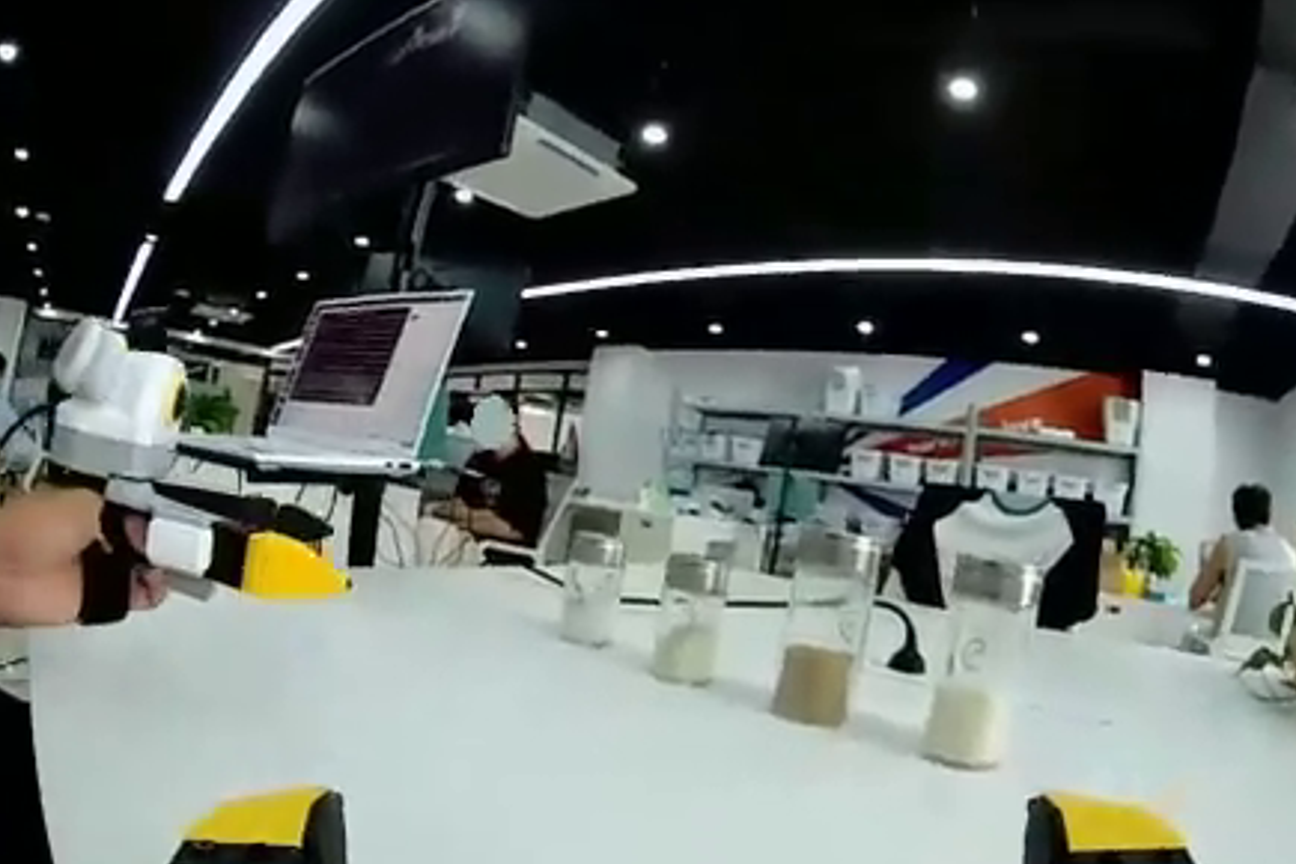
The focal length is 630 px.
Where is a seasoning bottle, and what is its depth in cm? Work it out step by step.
Pixel: (832, 582)
Edge pixels: (788, 622), (864, 634)
Size in pixels = sqrt((864 - 788)**2 + (634 - 622)**2) = 77 px
Physical size ~ 4.9 cm
Distance = focal length * physical size / size in pixels = 630 * 4.9 / 77 = 40.1 cm
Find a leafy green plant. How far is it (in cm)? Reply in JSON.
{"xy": [1151, 552], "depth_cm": 244.5}
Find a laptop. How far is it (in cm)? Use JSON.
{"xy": [370, 364], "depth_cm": 78.3}
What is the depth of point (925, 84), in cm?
229.4
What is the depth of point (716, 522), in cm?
397.2
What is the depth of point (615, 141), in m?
2.923
